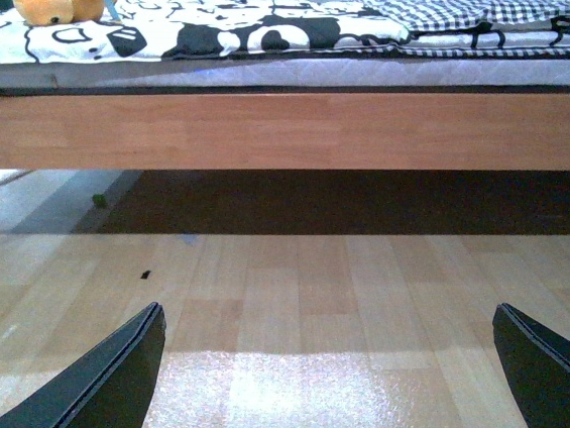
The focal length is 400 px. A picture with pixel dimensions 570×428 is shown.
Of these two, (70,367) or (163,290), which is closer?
(70,367)

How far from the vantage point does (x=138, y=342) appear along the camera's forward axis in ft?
0.282

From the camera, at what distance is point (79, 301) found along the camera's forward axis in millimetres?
898

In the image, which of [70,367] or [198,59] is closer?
[70,367]

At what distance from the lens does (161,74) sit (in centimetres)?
83.0

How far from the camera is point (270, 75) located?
32.75 inches

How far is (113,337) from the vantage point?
0.086 metres

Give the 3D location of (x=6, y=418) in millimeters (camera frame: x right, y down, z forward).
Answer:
(-45, 33, 65)

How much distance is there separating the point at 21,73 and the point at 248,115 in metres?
0.461

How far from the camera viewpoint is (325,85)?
84.3 cm

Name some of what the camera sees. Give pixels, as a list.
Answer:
- plush toy (62, 3)

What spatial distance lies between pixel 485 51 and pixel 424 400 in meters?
0.687

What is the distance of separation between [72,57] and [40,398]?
900 millimetres

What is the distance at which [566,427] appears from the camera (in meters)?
0.076

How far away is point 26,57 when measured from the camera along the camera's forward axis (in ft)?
2.656

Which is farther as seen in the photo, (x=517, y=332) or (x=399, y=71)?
(x=399, y=71)

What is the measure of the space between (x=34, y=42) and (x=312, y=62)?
1.801 ft

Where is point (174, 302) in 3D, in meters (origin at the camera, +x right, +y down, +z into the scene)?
(-0.247, 0.197, 0.892)
